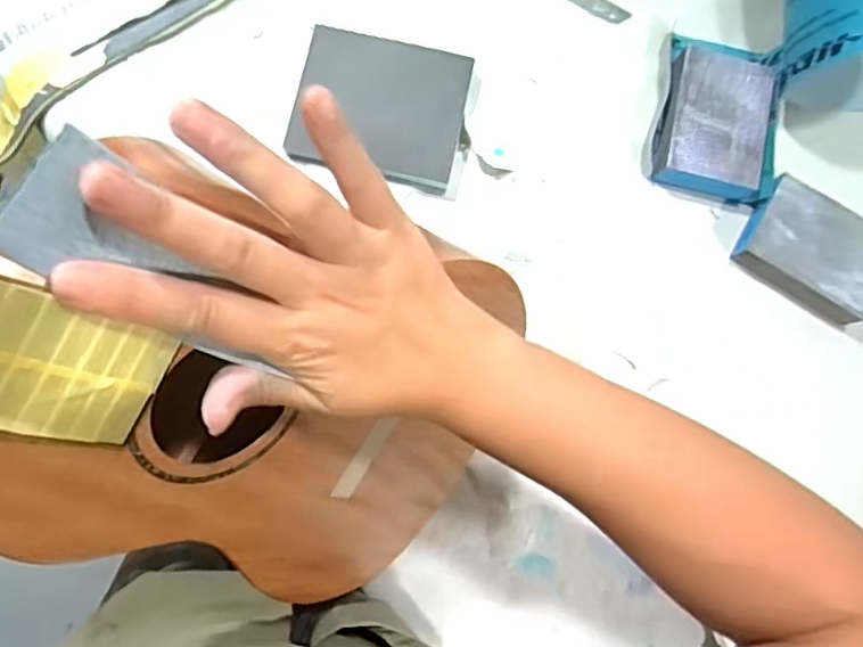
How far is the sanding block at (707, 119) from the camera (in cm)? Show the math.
Edges: (718, 44), (719, 201)
Actual size ~ 11.8 cm
Size in the image = sqrt((719 - 718)**2 + (201 - 44)**2) = 157 px
Focal length ~ 660 px
Distance from the camera = focal length * actual size / size in the image = 660 * 11.8 / 157 = 49.6 cm
